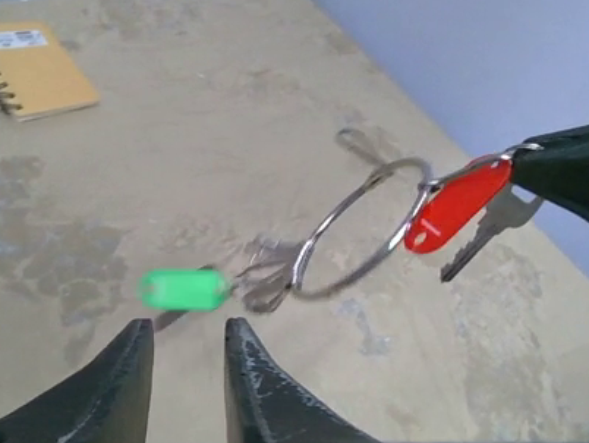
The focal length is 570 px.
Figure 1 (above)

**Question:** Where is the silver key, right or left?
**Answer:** Right

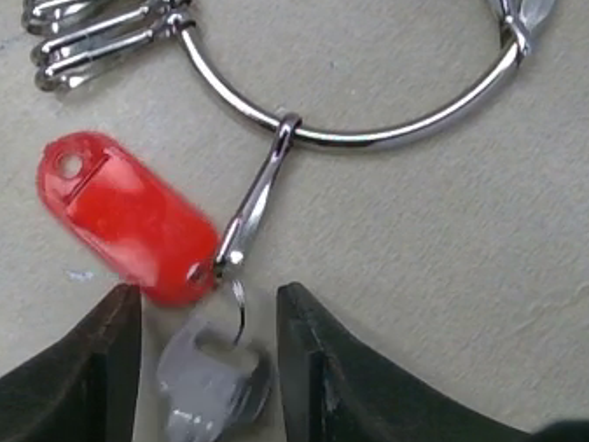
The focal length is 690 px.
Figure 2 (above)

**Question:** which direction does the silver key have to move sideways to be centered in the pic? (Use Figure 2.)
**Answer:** Right

